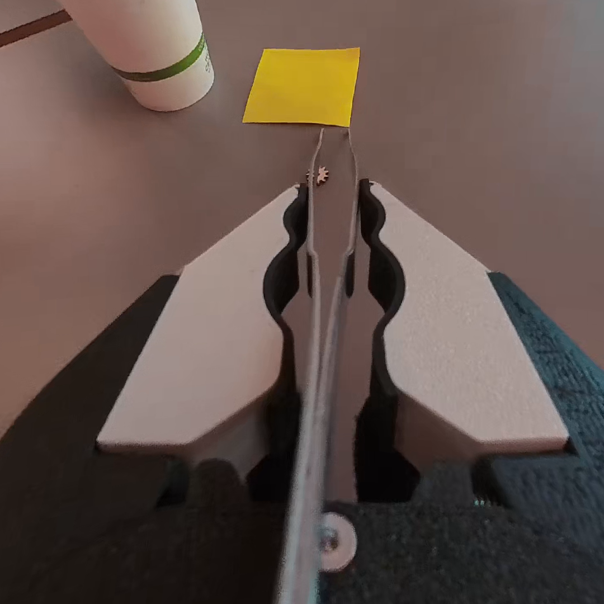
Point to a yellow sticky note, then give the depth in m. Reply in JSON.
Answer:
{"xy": [301, 85], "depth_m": 0.316}

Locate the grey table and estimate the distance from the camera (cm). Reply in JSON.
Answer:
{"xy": [558, 40], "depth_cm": 29.9}

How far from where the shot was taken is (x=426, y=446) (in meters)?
0.073

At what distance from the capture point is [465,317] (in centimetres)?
8.3

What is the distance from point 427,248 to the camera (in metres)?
0.099

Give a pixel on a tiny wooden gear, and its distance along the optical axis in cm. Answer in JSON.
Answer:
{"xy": [320, 174], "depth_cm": 28.3}

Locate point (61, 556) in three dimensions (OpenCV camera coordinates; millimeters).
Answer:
(-27, 28, 60)

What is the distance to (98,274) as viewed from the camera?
0.282 meters

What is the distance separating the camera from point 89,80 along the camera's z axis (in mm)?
349

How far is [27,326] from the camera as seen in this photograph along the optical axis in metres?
0.276

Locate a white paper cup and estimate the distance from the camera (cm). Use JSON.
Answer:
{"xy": [128, 5], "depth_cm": 23.6}

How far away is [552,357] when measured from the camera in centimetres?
7.6

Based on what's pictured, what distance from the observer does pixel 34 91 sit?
1.153 feet

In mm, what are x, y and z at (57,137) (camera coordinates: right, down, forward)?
(-177, -123, 329)
